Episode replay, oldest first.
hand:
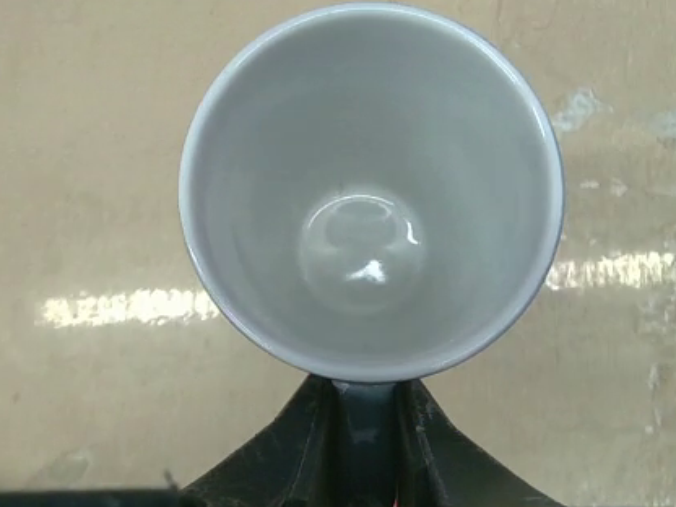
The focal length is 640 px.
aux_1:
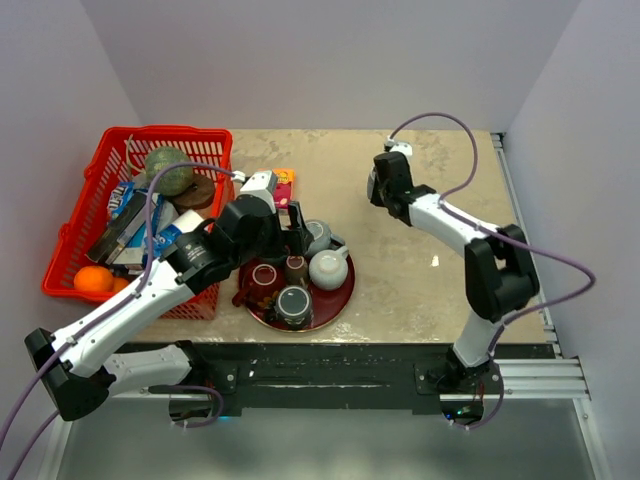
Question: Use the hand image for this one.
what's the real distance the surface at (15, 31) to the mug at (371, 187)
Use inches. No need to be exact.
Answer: 8

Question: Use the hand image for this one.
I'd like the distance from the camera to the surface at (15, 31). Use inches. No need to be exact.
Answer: 11

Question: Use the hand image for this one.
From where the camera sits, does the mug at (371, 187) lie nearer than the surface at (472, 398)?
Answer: Yes

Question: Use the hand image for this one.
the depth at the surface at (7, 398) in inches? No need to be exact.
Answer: 10

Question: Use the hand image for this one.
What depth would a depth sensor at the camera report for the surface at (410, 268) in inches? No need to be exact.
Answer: 6

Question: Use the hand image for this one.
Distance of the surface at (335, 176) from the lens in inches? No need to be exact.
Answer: 6

